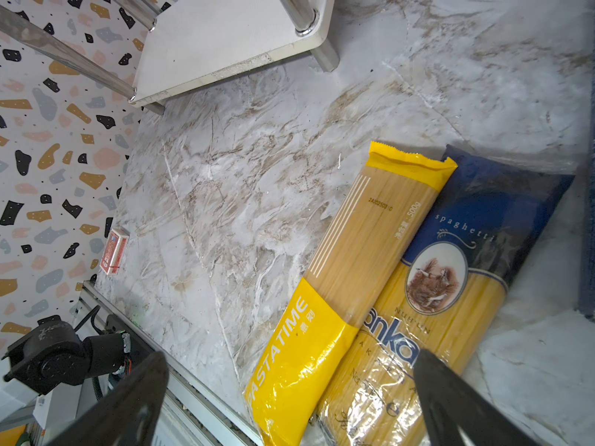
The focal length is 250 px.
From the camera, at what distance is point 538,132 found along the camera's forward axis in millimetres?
204

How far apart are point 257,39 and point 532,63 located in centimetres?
29.4

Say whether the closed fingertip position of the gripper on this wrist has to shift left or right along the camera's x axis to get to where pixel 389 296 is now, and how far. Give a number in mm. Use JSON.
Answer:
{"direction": "right", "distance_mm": 82}

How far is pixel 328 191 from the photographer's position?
0.983ft

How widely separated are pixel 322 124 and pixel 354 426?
0.299 meters

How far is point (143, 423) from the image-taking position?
8.0 cm

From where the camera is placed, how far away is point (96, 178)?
65.6 cm

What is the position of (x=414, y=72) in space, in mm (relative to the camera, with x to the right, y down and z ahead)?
(125, -151, 269)

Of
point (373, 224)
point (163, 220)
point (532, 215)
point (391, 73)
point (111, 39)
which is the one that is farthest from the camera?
point (111, 39)

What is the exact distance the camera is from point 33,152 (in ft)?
1.833

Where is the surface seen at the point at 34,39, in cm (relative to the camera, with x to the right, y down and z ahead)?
(-44.9, -29.2, 41.2)

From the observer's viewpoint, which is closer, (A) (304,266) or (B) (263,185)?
(A) (304,266)

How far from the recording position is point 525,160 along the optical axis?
0.672 ft

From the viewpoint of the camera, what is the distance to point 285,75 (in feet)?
1.247

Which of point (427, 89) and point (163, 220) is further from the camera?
point (163, 220)

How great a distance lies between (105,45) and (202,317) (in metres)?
0.720

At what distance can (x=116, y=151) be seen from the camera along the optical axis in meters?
0.685

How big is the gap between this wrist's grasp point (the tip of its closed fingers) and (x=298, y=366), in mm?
166

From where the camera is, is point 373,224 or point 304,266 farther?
point 304,266

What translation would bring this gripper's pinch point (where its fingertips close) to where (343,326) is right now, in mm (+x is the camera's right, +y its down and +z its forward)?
(44, 36, 129)

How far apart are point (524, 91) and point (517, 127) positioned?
0.097ft

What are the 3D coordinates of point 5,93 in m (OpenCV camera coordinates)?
(-0.624, -0.260, 0.516)

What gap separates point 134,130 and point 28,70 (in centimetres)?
22.4

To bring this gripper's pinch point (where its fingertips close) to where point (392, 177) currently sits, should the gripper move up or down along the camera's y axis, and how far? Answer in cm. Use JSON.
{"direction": "up", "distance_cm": 8.9}

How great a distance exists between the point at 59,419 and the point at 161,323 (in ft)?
1.171

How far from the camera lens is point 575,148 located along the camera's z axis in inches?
7.49

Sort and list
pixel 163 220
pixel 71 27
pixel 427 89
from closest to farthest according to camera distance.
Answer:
pixel 427 89, pixel 163 220, pixel 71 27
